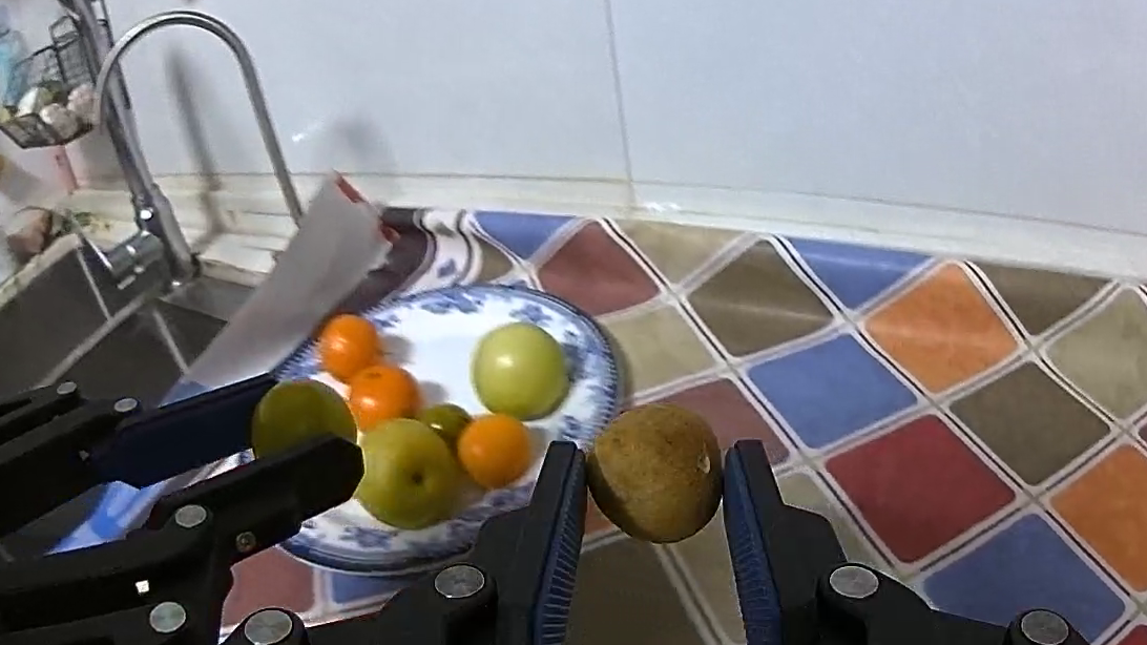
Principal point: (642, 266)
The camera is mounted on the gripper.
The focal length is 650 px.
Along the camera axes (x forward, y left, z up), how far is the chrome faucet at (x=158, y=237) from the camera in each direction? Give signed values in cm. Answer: 50.4, 49.3, 4.6
